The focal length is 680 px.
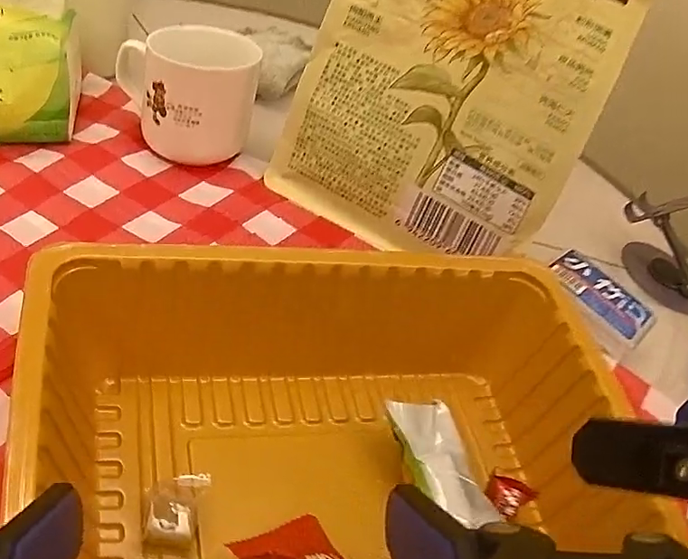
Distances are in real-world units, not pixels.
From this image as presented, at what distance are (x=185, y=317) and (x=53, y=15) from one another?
28.7cm

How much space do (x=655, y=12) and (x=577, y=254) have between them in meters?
0.666

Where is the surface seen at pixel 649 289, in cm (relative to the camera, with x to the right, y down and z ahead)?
(26.2, 0.5, 53.4)

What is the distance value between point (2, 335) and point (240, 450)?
0.142 m

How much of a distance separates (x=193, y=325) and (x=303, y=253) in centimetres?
6.5

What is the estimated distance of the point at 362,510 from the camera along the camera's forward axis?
30.7 cm

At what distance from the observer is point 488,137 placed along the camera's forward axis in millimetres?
429

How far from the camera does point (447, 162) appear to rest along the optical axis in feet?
1.445

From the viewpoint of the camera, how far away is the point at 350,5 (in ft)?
1.440

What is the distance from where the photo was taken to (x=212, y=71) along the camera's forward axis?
0.436 metres

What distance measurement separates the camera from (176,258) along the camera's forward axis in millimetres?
307

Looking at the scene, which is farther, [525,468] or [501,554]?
[525,468]

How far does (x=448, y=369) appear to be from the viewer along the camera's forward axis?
0.388 metres

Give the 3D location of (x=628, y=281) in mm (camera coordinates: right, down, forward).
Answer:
(242, -2, 536)

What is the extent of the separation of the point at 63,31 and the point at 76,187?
12.3 cm

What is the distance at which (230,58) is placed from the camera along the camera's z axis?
0.489 m

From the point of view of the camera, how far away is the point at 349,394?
360 millimetres

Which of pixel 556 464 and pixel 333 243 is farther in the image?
pixel 333 243

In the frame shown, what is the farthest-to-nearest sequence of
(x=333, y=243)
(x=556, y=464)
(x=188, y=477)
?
(x=333, y=243) > (x=556, y=464) > (x=188, y=477)

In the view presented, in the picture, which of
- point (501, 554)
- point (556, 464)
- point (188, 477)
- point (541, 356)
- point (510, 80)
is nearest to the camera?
point (501, 554)

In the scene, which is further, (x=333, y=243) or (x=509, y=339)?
(x=333, y=243)

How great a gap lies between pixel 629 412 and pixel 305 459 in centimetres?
16.3

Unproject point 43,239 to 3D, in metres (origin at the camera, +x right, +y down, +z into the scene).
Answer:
(-0.186, -0.027, 0.392)
